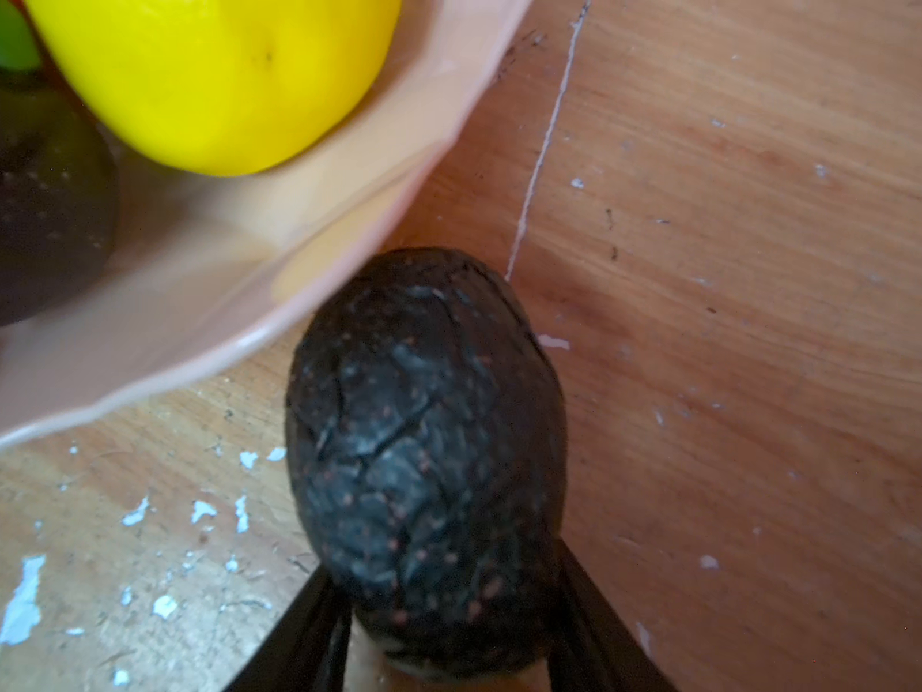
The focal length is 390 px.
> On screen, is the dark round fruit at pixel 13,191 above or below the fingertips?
Above.
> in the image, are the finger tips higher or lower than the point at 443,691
Higher.
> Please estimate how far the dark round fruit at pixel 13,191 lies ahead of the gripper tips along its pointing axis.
1.5 cm.
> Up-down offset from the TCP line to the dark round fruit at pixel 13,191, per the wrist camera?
7.8 cm up.
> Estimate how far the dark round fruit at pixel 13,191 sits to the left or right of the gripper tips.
8.4 cm to the left.
